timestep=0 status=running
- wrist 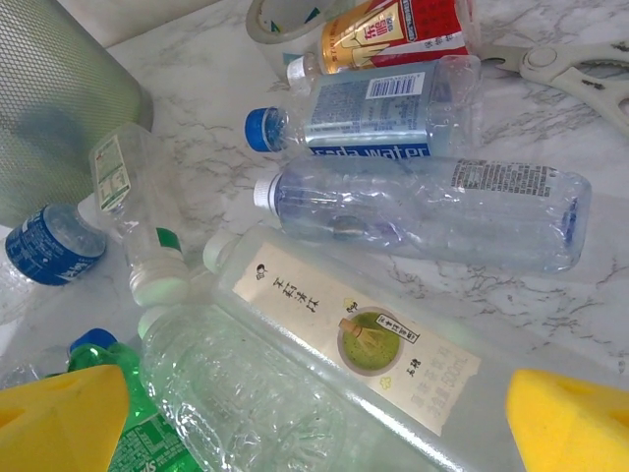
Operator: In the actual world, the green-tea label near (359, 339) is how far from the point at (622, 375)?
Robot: About 4.7 inches.
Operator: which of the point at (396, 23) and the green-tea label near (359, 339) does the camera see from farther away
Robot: Looks like the point at (396, 23).
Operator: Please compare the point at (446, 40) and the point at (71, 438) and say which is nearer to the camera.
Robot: The point at (71, 438) is nearer the lens.
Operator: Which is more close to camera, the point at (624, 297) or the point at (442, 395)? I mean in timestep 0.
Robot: The point at (442, 395) is nearer the lens.
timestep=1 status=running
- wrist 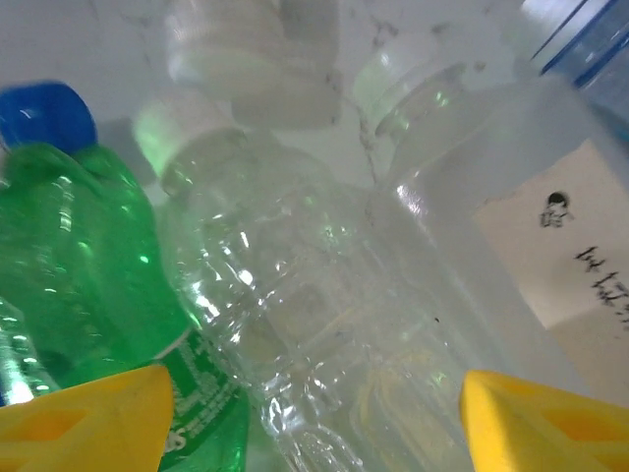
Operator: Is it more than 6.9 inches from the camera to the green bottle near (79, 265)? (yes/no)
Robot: no
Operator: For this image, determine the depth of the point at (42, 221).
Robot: Looks like 4.6 inches.
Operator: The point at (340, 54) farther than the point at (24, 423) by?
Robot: It's 3.5 inches deeper.
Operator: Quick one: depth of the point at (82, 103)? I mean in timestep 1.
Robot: 5.8 inches.
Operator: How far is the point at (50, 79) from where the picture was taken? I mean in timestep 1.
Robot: Its depth is about 6.7 inches.
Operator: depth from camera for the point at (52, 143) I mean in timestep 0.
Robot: Approximately 12.9 inches.
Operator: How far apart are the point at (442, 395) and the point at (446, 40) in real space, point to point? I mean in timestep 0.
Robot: roughly 7.6 inches
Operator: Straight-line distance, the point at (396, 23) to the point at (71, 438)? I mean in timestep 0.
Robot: approx 9.9 inches
